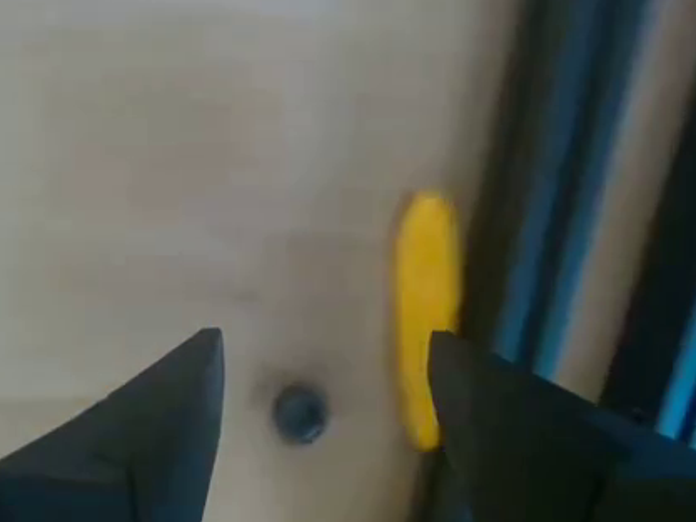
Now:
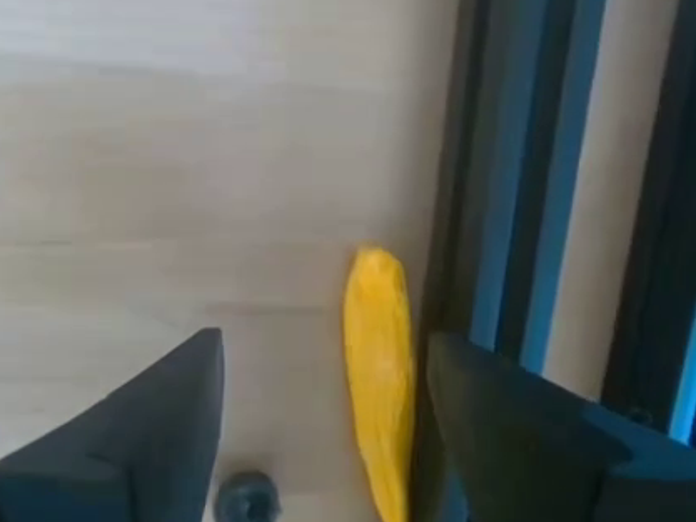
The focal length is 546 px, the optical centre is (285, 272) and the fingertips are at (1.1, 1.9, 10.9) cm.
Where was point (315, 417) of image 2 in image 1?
[363, 342]
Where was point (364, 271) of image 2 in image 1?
[421, 210]
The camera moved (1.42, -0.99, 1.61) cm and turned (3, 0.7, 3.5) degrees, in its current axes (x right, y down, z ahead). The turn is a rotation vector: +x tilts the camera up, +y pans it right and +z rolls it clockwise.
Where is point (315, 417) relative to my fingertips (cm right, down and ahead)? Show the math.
Match in image 1: (363, 342)
Lens distortion: small
Without the rotation = (363, 342) rotated by (-3, -0.7, -3.5) degrees = (362, 366)
Parallax in y = 366 − 417 = -51 px
Pixels from centre = 366 − 272 = 94 px
Depth = (focal length × move down − pixels from centre × move ahead) / parallax = (546 × (-0.99) − 94 × 1.61) / (-51) = (-540.54 − 151.34) / (-51) = -691.88 / (-51) = 13.6 cm
Right of the camera = (x − centre x) × depth / focal length = (315 − 285) × 13.6 / 546 = 0.7 cm
Down from the camera = (y − centre y) × depth / focal length = (417 − 272) × 13.6 / 546 = 3.6 cm
From the fingertips = (right, down, depth) − fingertips = (0.7, 3.6, 13.6) − (1.1, 1.9, 10.9) = (-0.4, 1.7, 2.7) cm
Is that point where the fingertips would close? no
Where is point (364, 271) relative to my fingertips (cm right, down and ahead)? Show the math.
Match in image 1: (421, 210)
Lens distortion: small
Without the rotation = (421, 210) rotated by (-3, -0.7, -3.5) degrees = (410, 231)
Parallax in x = 410 − 364 = 46 px
Pixels from centre = 410 − 285 = 125 px
Depth = (focal length × move right − pixels from centre × move ahead) / parallax = (546 × 1.42 − 125 × 1.61) / 46 = (775.32 − 201.25) / 46 = 574.07 / 46 = 12.5 cm
Right of the camera = (x − centre x) × depth / focal length = (364 − 285) × 12.5 / 546 = 1.8 cm
Down from the camera = (y − centre y) × depth / focal length = (271 − 272) × 12.5 / 546 = 0.0 cm
From the fingertips = (right, down, depth) − fingertips = (1.8, 0.0, 12.5) − (1.1, 1.9, 10.9) = (0.7, -1.9, 1.6) cm
Is that point where the fingertips would close? no
